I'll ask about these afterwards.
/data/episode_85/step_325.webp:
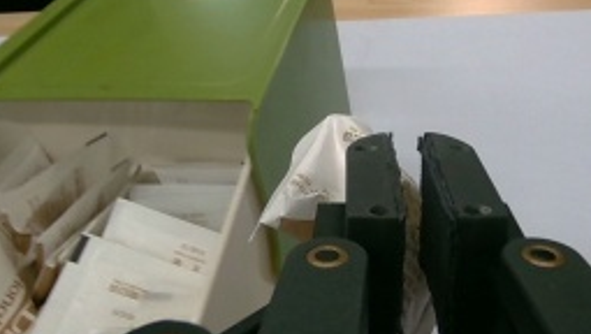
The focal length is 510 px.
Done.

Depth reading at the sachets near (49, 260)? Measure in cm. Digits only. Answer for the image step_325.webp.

22.3

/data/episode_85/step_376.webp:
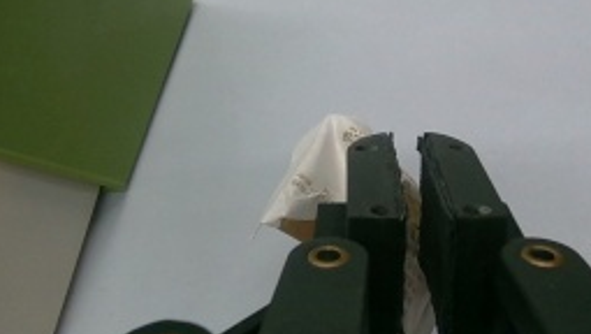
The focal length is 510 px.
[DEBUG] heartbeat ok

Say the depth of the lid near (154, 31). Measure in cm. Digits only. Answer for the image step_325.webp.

23.5

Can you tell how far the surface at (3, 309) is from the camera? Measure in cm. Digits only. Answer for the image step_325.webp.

21.9

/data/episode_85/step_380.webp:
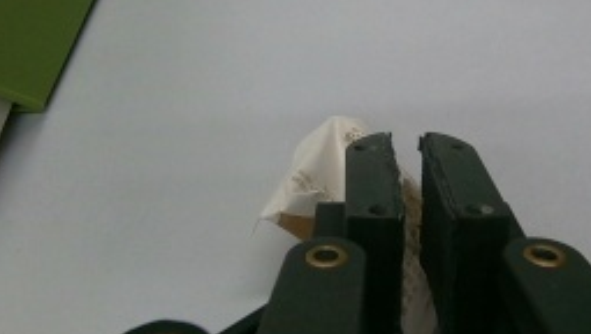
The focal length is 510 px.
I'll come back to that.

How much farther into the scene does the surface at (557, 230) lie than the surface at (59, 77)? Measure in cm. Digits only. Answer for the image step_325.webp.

4.0

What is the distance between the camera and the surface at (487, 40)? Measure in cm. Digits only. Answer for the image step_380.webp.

15.5

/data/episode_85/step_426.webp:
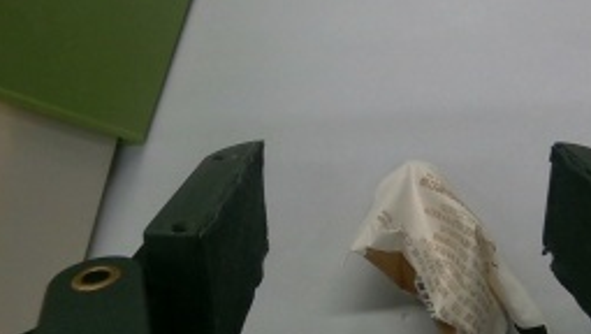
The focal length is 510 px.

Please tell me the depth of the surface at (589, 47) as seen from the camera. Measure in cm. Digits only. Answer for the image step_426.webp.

16.9

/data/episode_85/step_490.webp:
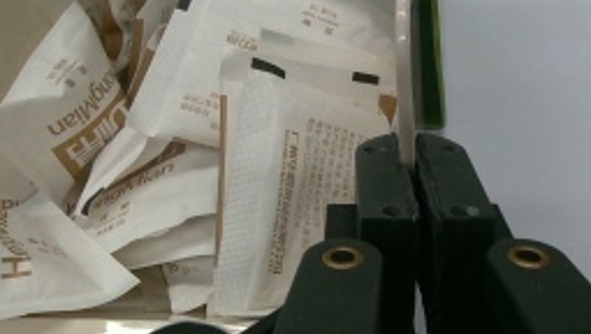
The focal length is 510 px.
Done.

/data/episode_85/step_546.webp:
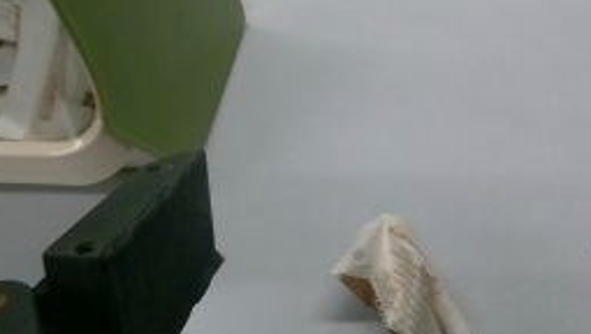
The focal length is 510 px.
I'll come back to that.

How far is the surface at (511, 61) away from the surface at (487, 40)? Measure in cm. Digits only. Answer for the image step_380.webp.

1.1

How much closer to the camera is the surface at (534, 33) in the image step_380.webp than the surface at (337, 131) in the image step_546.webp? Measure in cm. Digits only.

9.6

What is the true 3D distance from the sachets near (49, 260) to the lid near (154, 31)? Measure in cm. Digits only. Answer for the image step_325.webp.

10.7

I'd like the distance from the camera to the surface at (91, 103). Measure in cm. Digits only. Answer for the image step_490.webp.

17.6

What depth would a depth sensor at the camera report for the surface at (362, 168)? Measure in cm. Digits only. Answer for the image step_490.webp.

9.0

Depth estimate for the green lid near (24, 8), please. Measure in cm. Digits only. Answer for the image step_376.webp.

15.2

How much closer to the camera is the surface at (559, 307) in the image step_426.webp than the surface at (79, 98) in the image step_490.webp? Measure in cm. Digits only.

4.6

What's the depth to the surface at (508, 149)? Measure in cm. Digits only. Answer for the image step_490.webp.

20.4

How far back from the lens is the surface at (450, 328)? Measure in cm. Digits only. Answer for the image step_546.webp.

16.8

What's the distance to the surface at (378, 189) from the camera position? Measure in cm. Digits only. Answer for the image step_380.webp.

8.3

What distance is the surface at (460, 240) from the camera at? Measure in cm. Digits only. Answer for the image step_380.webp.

7.2

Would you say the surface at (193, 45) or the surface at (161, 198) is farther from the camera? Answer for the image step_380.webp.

surface at (193, 45)

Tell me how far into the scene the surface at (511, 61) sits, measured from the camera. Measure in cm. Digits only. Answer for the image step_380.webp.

14.8

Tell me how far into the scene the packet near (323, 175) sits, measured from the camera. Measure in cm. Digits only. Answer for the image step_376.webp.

9.5

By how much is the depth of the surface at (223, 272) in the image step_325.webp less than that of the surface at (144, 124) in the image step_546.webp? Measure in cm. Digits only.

5.0

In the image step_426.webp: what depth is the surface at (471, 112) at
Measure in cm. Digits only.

16.6

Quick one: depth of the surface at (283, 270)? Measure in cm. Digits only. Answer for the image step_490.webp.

11.3

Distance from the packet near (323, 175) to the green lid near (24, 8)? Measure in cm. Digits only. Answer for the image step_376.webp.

10.9

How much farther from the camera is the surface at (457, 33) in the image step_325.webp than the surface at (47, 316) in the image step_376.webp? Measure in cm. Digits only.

24.7

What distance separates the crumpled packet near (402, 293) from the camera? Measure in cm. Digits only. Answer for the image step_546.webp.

17.1

